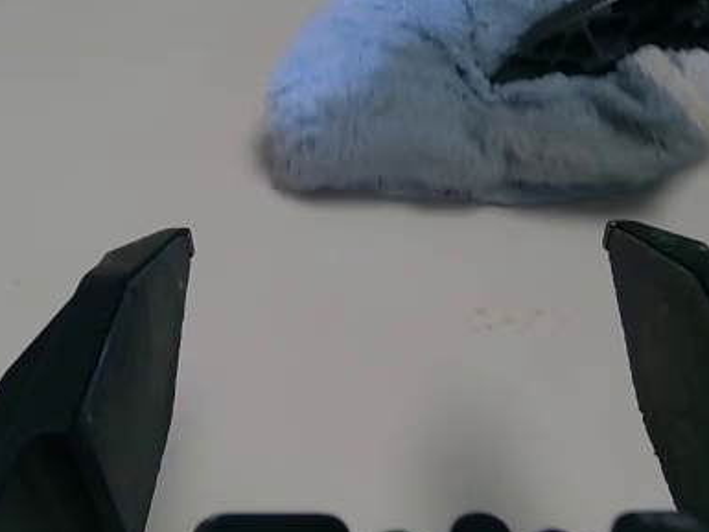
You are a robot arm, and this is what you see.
* **pixel (35, 416) depth value:** 76 millimeters
* **pixel (464, 497) depth value:** 187 millimeters
* **pixel (525, 8) depth value:** 263 millimeters
* **pixel (496, 140) depth value:** 258 millimeters
* **pixel (442, 137) depth value:** 255 millimeters
* **pixel (617, 104) depth value:** 259 millimeters
* **pixel (168, 343) camera range:** 109 millimeters
* **pixel (168, 343)–pixel (617, 104) distance:** 206 millimeters
